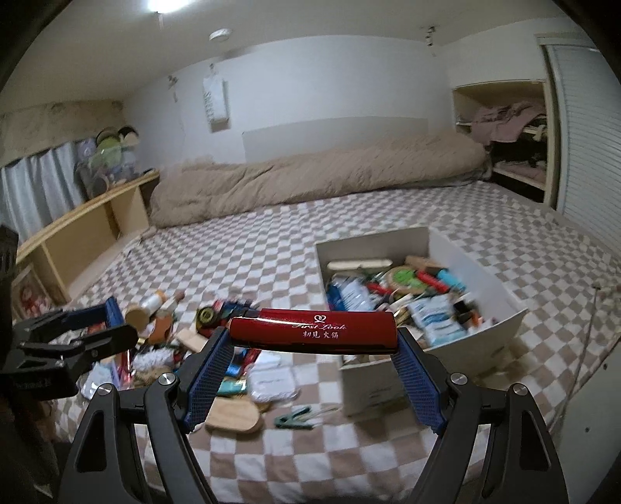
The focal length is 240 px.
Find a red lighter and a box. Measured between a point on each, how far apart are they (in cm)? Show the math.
Red lighter: at (300, 331), depth ≈ 10.7 cm
Box: at (372, 384), depth ≈ 23.2 cm
Offset in the image plane ≈ 11.9 cm
Depth offset = 23.2 − 10.7 = 12.5 cm
Total distance = √(offset in the image plane² + depth offset²) = √(11.9² + 12.5²) = 17.3 cm
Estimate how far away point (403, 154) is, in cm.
105.5
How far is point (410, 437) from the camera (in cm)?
21.7
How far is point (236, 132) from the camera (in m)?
1.21
